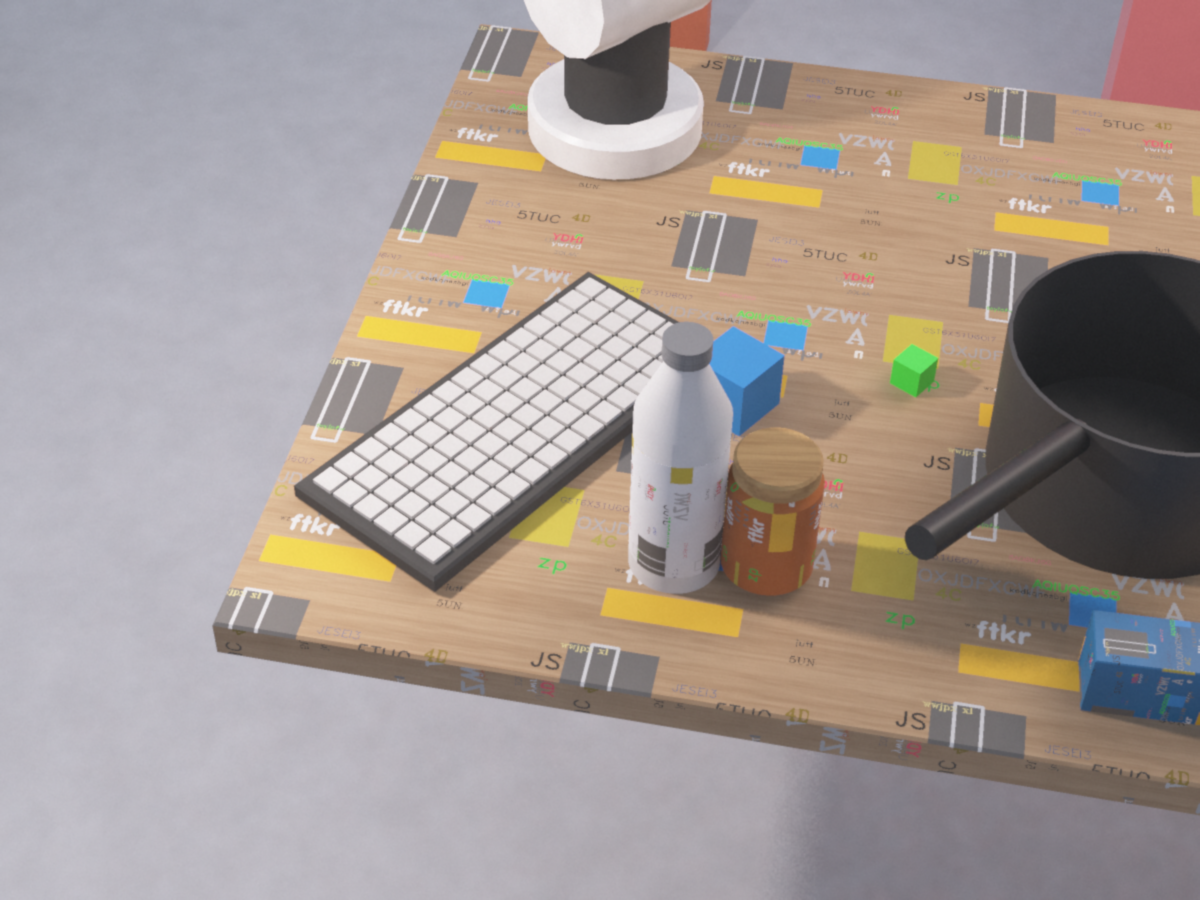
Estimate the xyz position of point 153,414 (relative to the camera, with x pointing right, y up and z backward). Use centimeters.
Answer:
(-52.5, 4.2, -226.9)

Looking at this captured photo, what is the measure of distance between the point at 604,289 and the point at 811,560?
1.004ft

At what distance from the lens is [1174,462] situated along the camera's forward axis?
3.860 ft

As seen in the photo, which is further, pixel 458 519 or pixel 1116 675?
pixel 458 519

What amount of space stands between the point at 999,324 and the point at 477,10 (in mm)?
1653

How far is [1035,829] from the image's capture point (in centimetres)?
187.2

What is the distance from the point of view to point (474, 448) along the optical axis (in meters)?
1.31

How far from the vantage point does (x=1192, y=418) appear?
1358 millimetres

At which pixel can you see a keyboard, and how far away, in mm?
[495, 433], 1320 mm

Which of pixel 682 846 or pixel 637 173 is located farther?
pixel 682 846

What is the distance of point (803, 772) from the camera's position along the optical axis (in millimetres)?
1916

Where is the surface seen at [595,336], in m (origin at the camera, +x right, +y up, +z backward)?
(-0.003, 0.082, -1.391)

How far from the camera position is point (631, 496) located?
3.976 ft

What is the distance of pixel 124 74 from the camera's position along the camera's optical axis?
2773 mm

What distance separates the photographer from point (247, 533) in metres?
2.14

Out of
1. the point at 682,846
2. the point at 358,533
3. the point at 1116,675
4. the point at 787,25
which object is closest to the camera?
the point at 1116,675

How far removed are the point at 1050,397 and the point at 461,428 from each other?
41.9 centimetres

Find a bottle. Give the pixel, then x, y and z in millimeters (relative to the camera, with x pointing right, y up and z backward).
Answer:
(679, 466), at (48, -10, -1158)

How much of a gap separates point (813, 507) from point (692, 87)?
523mm
